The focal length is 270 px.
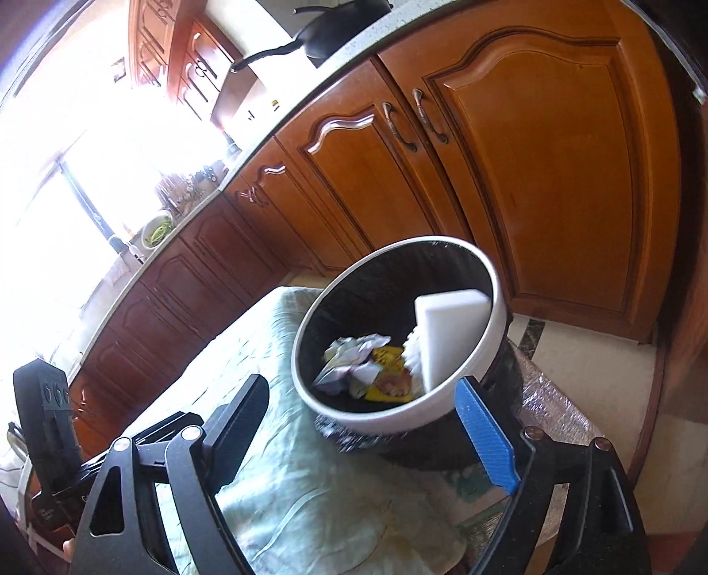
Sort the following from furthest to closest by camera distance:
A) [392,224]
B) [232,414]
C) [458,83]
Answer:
1. [392,224]
2. [458,83]
3. [232,414]

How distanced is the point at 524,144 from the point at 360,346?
1.287ft

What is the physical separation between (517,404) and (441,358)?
0.431 feet

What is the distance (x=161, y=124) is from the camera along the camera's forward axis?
147.3 centimetres

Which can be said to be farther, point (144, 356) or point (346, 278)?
point (144, 356)

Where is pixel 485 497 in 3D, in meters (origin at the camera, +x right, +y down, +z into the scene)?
(0.163, 0.251, 0.258)

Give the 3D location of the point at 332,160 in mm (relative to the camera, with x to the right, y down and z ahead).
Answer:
(-70, -374, 638)

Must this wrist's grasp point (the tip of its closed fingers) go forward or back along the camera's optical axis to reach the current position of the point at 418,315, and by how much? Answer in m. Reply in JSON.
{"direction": "forward", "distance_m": 0.066}

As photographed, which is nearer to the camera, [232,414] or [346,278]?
[232,414]

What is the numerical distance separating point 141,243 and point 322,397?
2023 millimetres

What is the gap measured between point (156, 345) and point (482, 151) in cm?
176.4

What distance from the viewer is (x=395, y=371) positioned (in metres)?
0.255

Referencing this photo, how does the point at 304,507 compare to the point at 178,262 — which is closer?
the point at 304,507

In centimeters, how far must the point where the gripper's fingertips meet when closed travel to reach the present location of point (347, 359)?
12.3

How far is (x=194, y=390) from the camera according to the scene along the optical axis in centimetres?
41.7

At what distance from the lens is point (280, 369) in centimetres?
30.3

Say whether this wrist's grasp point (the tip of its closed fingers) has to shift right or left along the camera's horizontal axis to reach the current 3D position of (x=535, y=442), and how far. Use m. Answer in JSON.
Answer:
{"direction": "right", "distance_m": 0.054}

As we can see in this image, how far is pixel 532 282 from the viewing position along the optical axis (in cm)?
53.6

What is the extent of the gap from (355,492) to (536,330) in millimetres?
646

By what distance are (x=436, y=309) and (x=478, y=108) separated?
36.6cm

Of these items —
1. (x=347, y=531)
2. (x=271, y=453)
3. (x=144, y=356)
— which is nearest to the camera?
(x=347, y=531)

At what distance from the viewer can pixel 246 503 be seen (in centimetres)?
19.1

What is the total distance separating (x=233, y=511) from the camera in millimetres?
188

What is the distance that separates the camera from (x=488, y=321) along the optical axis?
0.576 ft

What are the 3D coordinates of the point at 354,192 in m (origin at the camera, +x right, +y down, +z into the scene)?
(-0.012, -0.304, 0.699)

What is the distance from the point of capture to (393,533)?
0.561ft

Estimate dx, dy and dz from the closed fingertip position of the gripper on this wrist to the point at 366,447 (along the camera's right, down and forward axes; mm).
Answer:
(4, 73, 57)
